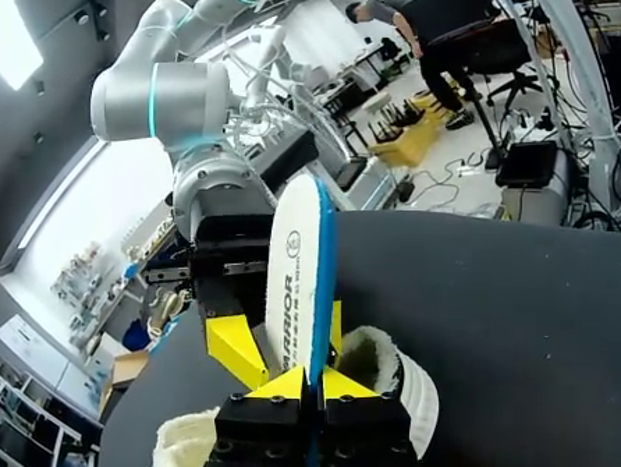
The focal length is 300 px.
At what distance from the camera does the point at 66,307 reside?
333.6 cm

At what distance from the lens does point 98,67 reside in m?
2.774

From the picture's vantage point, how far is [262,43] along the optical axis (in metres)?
1.167

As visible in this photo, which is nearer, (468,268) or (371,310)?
(468,268)

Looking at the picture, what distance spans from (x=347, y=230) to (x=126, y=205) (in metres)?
4.510

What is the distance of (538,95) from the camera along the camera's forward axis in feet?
4.883

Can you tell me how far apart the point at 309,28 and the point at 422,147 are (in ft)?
15.100

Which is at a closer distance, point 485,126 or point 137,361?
point 137,361

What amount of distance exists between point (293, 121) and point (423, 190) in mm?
966

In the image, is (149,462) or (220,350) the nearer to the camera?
(220,350)

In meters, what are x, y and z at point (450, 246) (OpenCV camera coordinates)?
(0.116, 0.009, 0.226)

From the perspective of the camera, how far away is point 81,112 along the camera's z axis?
3.057m

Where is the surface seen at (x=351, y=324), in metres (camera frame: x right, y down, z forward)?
(0.035, 0.076, 0.238)

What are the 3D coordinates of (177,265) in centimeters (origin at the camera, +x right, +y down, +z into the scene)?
(-8.4, 1.9, 17.3)

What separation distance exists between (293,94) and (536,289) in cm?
181.1

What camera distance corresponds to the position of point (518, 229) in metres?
0.185

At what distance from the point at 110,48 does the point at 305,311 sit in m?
4.207

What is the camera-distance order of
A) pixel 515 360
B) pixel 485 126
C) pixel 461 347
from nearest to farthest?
1. pixel 515 360
2. pixel 461 347
3. pixel 485 126

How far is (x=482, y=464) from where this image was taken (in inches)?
3.62

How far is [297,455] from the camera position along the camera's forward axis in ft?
0.205

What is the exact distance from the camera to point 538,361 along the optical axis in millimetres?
112

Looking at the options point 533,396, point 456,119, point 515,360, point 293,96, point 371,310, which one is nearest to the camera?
point 533,396

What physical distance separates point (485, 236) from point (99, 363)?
375.8 centimetres
